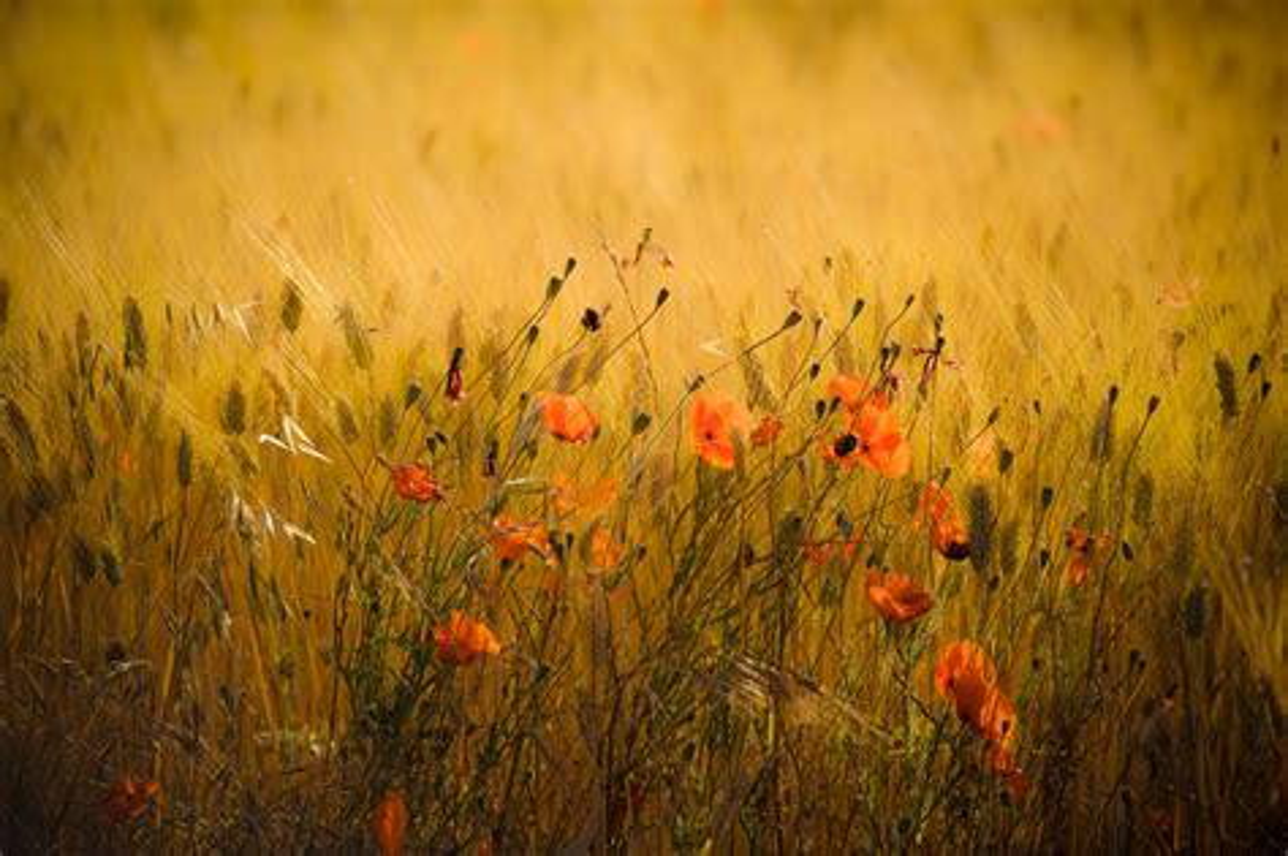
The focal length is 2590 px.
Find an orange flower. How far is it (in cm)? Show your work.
Pixel: (976, 691)
Opposite edges: (949, 645), (1006, 740)
Span in pixels = sqrt((1006 - 949)^2 + (740 - 645)^2) = 111 px
Real span ≈ 7.5 cm
Depth = focal length * real span / span in pixels = 2590 * 7.5 / 111 = 175.0 cm
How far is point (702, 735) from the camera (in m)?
1.790
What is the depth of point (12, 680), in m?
1.893
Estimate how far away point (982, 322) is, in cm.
200.4
